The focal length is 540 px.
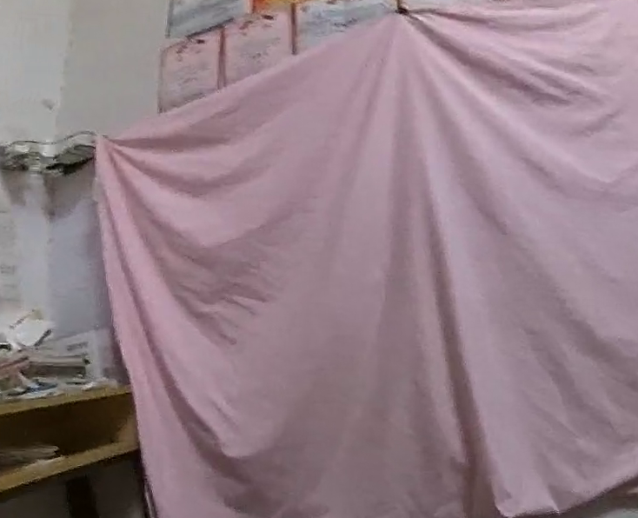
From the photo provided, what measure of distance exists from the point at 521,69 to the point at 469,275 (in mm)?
476

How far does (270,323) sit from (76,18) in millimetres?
1391

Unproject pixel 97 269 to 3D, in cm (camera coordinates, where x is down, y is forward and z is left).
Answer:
(-0.2, 137.3, 60.3)

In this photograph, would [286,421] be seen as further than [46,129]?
No

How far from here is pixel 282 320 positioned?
1146 mm

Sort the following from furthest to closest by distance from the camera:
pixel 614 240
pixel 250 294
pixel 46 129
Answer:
pixel 46 129 > pixel 250 294 > pixel 614 240

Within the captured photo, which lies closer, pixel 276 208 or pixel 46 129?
pixel 276 208

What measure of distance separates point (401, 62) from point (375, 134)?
186 millimetres

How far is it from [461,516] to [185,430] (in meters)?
0.649

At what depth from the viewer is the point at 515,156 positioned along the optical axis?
3.385 feet

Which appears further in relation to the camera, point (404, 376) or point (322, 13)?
point (322, 13)

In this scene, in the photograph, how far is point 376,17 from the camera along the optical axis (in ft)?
4.012

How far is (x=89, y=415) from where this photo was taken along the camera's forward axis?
1177 millimetres

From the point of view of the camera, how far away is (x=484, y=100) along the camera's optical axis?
3.537 ft

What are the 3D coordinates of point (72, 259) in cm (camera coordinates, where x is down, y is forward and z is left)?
(-3.8, 142.4, 70.8)

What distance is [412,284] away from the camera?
3.450 feet

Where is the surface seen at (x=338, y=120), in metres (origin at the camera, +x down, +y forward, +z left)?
(-0.313, 1.183, -0.032)

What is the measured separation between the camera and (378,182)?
3.695ft

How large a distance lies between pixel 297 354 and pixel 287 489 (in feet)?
0.966

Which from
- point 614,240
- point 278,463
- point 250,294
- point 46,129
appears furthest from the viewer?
point 46,129

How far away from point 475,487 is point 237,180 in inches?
33.32

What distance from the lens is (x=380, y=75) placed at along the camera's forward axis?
116.9 cm

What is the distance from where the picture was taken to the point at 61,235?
4.787 feet
